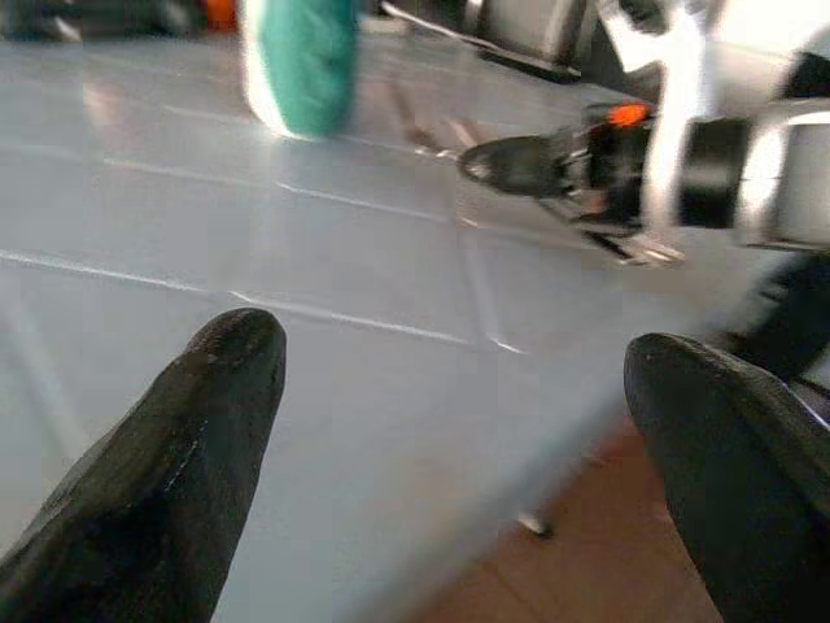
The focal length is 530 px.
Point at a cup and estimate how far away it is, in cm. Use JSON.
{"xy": [302, 66], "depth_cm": 32.9}
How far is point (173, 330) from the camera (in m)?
0.19
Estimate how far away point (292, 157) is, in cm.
33.8
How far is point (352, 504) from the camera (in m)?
0.14
